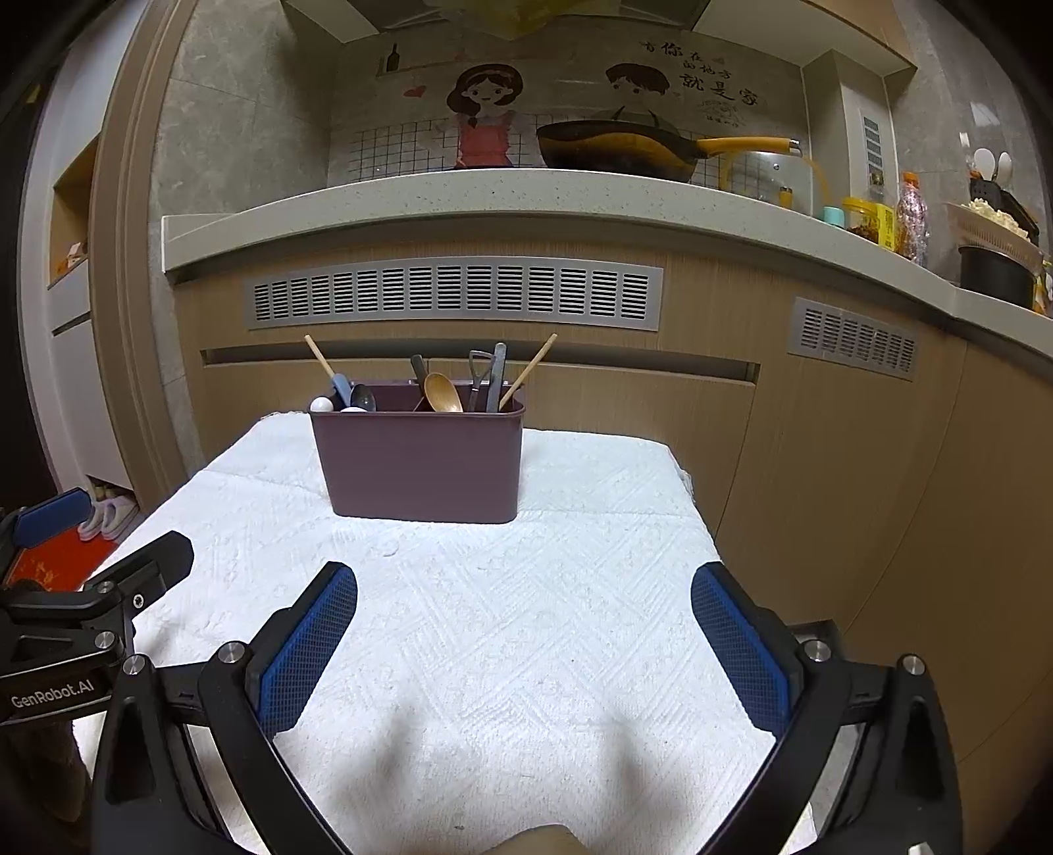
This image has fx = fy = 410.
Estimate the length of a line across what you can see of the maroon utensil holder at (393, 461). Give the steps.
Physical size: about 12.6 cm
Edges: (409, 520), (418, 388)
Apparent size = sqrt((418 - 409)^2 + (520 - 388)^2) = 132 px
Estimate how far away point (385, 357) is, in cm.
52.5
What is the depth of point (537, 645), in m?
0.240
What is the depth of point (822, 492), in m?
0.533
